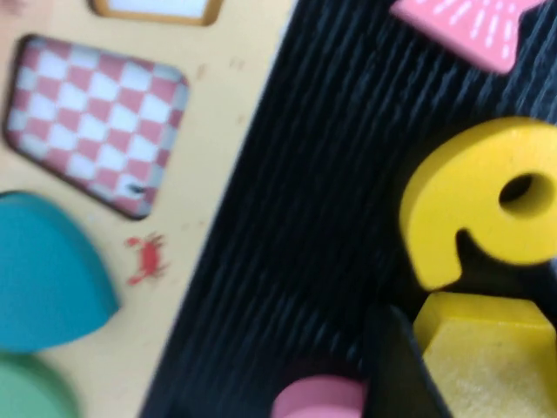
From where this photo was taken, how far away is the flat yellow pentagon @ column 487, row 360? 4.2 inches
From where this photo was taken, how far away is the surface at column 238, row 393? 5.2 inches
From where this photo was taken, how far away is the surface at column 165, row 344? 5.0 inches
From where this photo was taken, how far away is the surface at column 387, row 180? 4.4 inches
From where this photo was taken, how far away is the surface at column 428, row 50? 4.0 inches
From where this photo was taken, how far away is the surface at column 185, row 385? 5.2 inches
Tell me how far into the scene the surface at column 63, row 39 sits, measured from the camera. 4.0 inches
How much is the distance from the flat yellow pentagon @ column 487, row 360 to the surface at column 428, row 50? 2.4 inches
